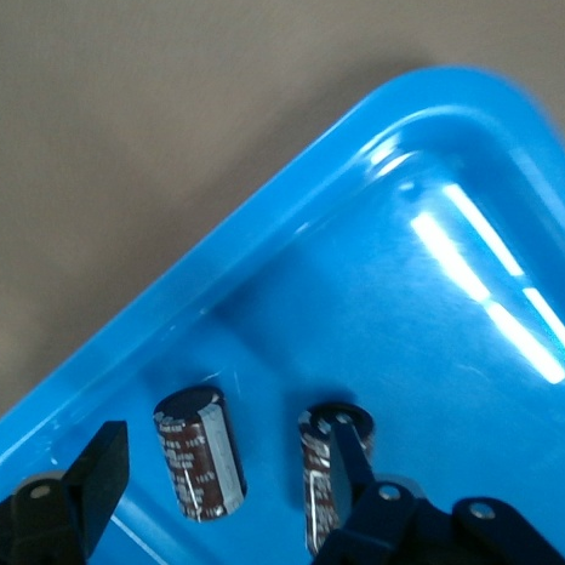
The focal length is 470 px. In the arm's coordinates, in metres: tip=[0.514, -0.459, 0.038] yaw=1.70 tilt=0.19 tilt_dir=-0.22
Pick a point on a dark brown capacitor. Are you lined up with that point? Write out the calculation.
Dark brown capacitor: at (189, 420)
Spot straight below the gripper: (239, 397)
Error right in the image ≈ -0.018 m
Error up in the image ≈ 0.001 m
Image right, in the arm's axes = (cos(yaw), sin(yaw)) = (cos(1.70), sin(1.70)) = (-0.129, 0.992)
Image up, in the arm's axes = (-sin(yaw), cos(yaw)) = (-0.992, -0.129)
Move = error right × image right + error up × image up = -0.018 × (-0.129, 0.992) + 0.001 × (-0.992, -0.129) = (0.001, -0.018) m
Target = tip + move = (0.514, -0.459) + (0.001, -0.018) = (0.515, -0.477) m
Length of the move = √(0.001² + (-0.018)²) = 0.018 m
Lined up (within 0.02 m)? 0.018 < 0.02, so yes
